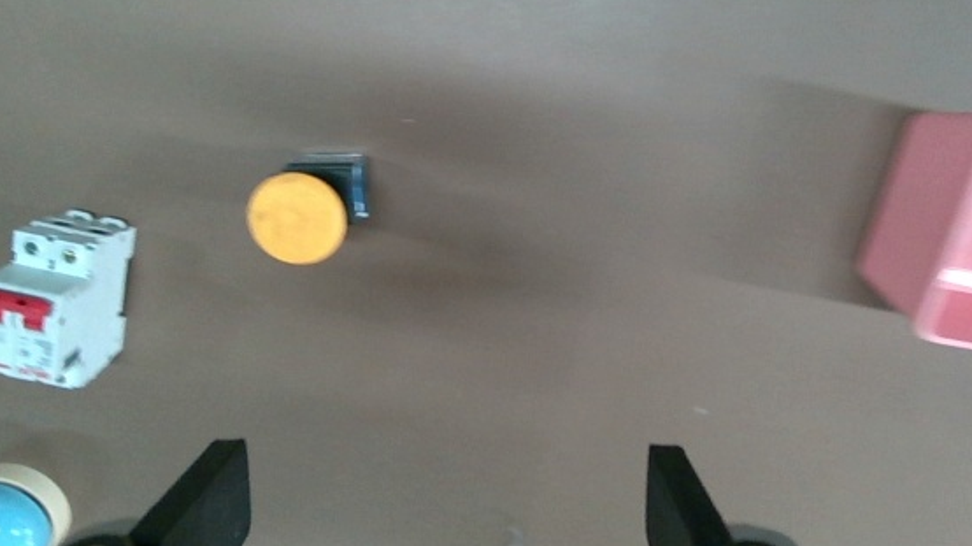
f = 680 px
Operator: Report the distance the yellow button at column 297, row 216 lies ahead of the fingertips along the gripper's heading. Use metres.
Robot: 0.124 metres
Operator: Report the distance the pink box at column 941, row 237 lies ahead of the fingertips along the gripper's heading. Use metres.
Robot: 0.153 metres
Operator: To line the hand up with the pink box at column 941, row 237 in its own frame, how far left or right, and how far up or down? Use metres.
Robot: Right by 0.218 metres, up by 0.031 metres
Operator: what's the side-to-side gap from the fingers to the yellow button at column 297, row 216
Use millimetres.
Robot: Left by 72 millimetres
